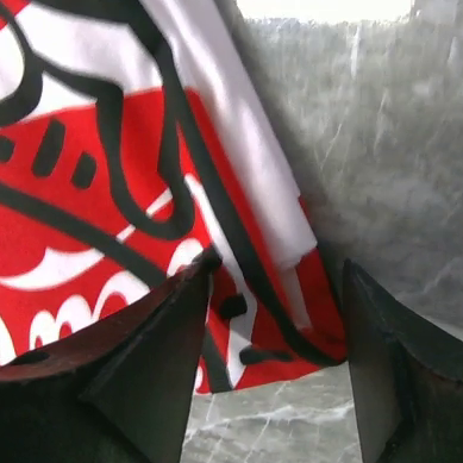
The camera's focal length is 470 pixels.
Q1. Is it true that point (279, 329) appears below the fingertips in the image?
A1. Yes

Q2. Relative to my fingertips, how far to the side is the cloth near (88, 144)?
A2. Left by 5.7 centimeters

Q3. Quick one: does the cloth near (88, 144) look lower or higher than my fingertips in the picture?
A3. Higher

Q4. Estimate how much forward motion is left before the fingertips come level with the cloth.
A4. 2.6 centimeters

